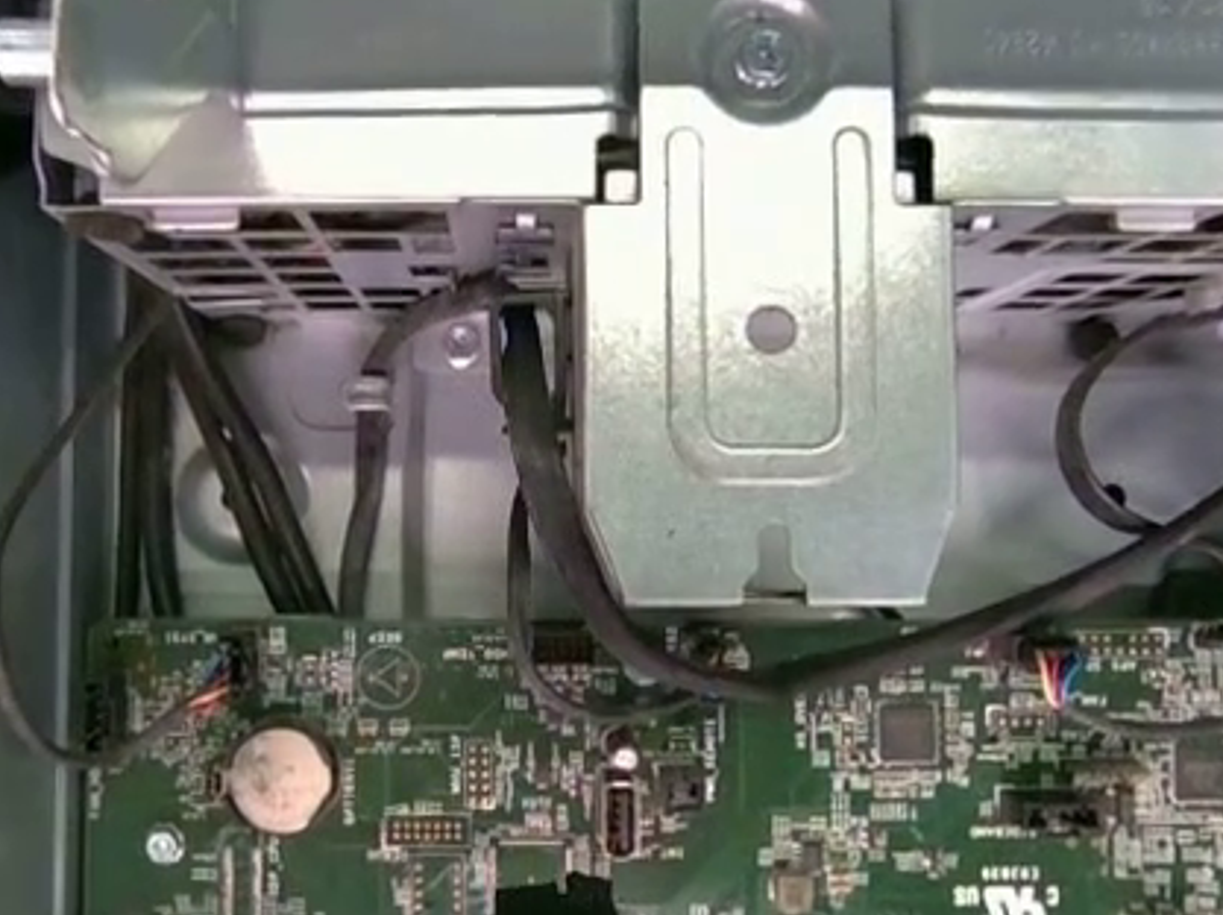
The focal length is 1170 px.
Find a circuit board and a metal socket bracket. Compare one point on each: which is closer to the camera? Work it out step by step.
Circuit board: pixel (910, 851), depth ≈ 22.7 cm
Metal socket bracket: pixel (766, 306), depth ≈ 15.1 cm
Compare the depths: 15.1 < 22.7
Closer: metal socket bracket
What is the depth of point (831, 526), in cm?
14.9
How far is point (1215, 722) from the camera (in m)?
0.225
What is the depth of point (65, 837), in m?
0.224
